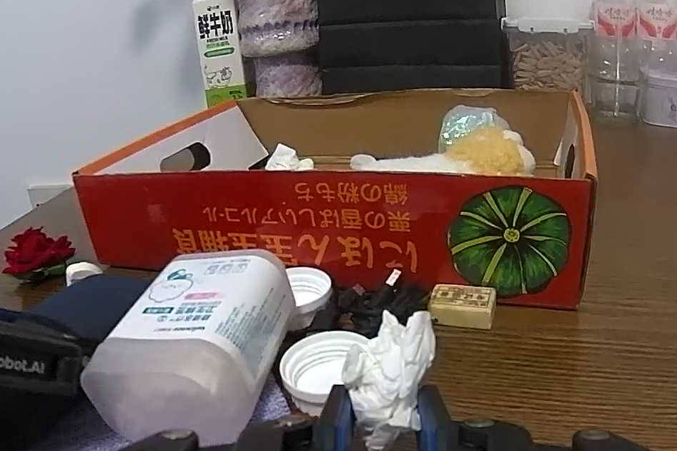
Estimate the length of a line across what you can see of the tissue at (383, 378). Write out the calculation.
Actual size ≈ 1.9 cm
Endpoints: (343, 370), (419, 385)
Apparent size = √((419 - 343)² + (385 - 370)²) = 77 px
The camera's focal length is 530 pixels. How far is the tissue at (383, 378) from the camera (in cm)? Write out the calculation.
Depth = focal length × actual size / apparent size = 530 × 1.9 / 77 = 13.1 cm
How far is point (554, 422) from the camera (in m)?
0.19
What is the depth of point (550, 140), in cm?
42.7
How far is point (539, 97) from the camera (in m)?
0.41
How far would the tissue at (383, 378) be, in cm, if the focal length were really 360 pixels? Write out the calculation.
Depth = focal length × actual size / apparent size = 360 × 1.9 / 77 = 8.9 cm
